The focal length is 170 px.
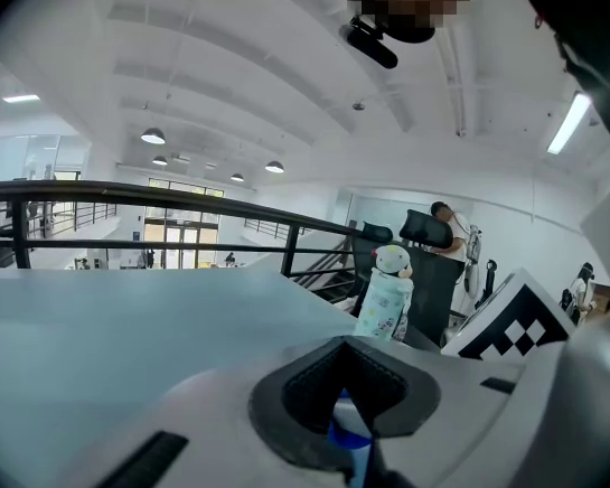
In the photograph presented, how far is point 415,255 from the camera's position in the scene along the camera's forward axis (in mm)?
851

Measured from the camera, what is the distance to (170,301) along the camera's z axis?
1.030ft

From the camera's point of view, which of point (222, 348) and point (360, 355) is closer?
point (360, 355)

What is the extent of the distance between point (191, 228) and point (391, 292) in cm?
650.9

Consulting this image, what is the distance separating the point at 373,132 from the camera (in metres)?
3.738

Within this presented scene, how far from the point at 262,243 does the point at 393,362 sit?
6041mm

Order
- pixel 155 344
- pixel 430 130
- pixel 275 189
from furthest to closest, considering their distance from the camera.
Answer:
pixel 275 189 → pixel 430 130 → pixel 155 344

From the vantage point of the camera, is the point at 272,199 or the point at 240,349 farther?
the point at 272,199

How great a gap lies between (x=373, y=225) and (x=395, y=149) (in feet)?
9.986

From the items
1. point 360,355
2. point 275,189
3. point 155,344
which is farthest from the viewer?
point 275,189

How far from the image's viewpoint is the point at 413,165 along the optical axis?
10.272 feet

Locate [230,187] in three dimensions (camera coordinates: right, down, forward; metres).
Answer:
(-3.008, -2.313, 6.331)

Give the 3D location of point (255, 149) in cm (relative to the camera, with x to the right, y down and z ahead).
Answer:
(-168.0, -329.2, 532.6)

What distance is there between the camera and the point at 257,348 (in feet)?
0.852

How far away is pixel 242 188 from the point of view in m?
6.442

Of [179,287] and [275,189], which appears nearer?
[179,287]

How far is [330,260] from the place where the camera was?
12.393ft

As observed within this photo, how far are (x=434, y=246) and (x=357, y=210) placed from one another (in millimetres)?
4645

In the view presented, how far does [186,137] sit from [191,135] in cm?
17.7

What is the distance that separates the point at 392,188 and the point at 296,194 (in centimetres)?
318.6

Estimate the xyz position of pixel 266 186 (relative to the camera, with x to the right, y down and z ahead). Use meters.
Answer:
(-1.475, -2.266, 6.349)

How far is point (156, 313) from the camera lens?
25.7 cm

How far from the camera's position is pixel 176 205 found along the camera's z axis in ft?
1.935
